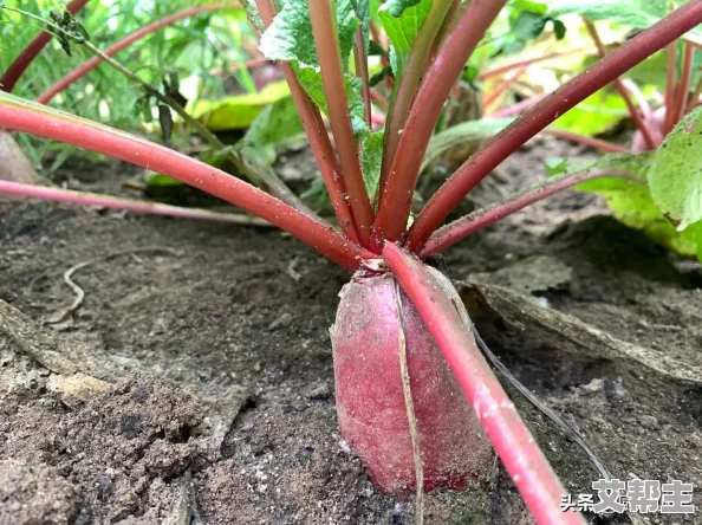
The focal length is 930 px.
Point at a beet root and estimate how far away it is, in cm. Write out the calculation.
Position in the image: (385, 394)
Edges: (350, 283), (447, 486)
Size in pixels = √((447 - 350)² + (486 - 283)²) = 225 px
Actual size ≈ 10.9 cm
Depth = focal length × actual size / size in pixels = 930 × 10.9 / 225 = 45.1 cm
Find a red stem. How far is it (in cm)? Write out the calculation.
Position in the image: (508, 208)
Edges: (423, 248), (626, 173)
Size in pixels = √((626 - 423)² + (248 - 173)²) = 216 px
Actual size ≈ 11.4 cm
Depth = focal length × actual size / size in pixels = 930 × 11.4 / 216 = 49.1 cm
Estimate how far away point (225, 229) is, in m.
0.721
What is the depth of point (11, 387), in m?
0.467
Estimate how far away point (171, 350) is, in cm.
54.1
